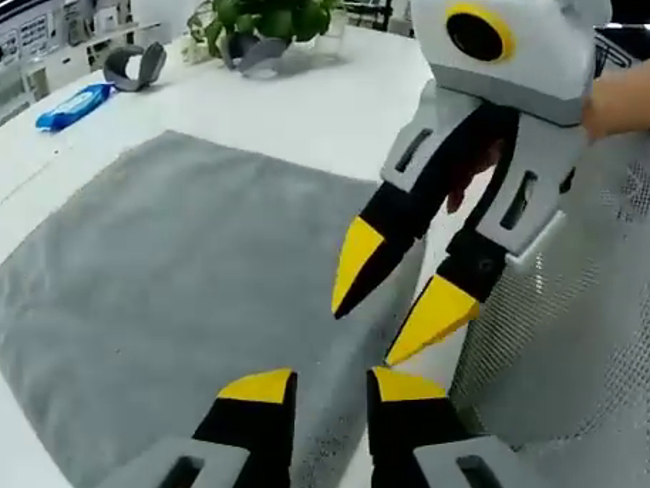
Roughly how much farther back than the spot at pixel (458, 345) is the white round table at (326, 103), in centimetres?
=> 26.3 cm
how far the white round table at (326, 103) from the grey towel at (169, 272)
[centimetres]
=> 37.2 cm
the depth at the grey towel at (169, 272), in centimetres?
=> 20.6 cm
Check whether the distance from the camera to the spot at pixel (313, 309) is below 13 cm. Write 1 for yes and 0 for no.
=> 0
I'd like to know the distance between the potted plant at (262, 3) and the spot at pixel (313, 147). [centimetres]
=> 44.2 cm
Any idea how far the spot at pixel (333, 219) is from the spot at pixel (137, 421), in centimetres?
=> 21.8 cm
